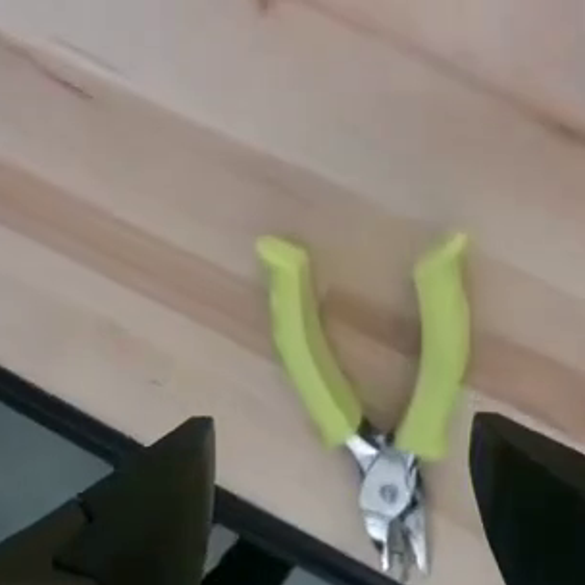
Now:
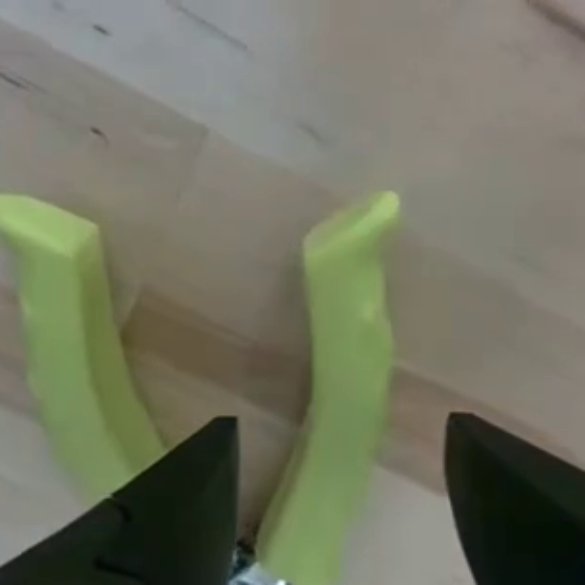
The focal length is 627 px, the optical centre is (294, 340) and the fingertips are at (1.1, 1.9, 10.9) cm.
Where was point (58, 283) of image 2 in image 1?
[290, 287]
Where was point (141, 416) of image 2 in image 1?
[332, 361]
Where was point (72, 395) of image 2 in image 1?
[297, 353]
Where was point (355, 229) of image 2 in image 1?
[440, 257]
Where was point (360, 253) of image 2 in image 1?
[445, 269]
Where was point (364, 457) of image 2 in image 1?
[454, 386]
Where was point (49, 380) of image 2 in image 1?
[285, 343]
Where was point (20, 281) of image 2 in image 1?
[269, 286]
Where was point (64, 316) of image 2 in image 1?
[292, 305]
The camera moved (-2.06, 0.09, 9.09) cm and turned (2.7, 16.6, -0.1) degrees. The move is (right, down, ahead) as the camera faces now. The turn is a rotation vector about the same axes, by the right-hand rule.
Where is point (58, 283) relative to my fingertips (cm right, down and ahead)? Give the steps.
Same point in image 1: (290, 287)
Lens distortion: small
Corrected for the turn = (290, 287) rotated by (-2.7, -16.6, 0.1) degrees = (103, 315)
Shift in x = 103 − 58 = 45 px
Pixels from centre = 103 − 294 = -191 px
Depth = (focal length × move right − pixels from centre × move ahead) ÷ shift = (627 × (-2.06) − (-191) × 9.09) ÷ 45 = (-1291.62 − (-1736.19)) ÷ 45 = 444.57 ÷ 45 = 9.9 cm
Right of the camera = (x − centre x) × depth ÷ focal length = (58 − 294) × 9.9 ÷ 627 = -3.7 cm
Down from the camera = (y − centre y) × depth ÷ focal length = (283 − 340) × 9.9 ÷ 627 = -0.9 cm
Offset = (right, down, depth) − fingertips = (-3.7, -0.9, 9.9) − (1.1, 1.9, 10.9) = (-4.8, -2.8, -1.0) cm
Between the fingers? no
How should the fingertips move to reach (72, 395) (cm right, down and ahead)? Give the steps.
Same point in image 1: (297, 353)
Lens distortion: small
Corrected for the turn = (297, 353) rotated by (-2.7, -16.6, 0.1) degrees = (110, 384)
Shift in x = 110 − 72 = 38 px
Pixels from centre = 110 − 294 = -184 px
Depth = (focal length × move right − pixels from centre × move ahead) ÷ shift = (627 × (-2.06) − (-184) × 9.09) ÷ 38 = (-1291.62 − (-1672.56)) ÷ 38 = 380.94 ÷ 38 = 10.0 cm
Right of the camera = (x − centre x) × depth ÷ focal length = (72 − 294) × 10.0 ÷ 627 = -3.5 cm
Down from the camera = (y − centre y) × depth ÷ focal length = (395 − 340) × 10.0 ÷ 627 = 0.9 cm
Offset = (right, down, depth) − fingertips = (-3.5, 0.9, 10.0) − (1.1, 1.9, 10.9) = (-4.6, -1.0, -0.9) cm
Between the fingers? maybe
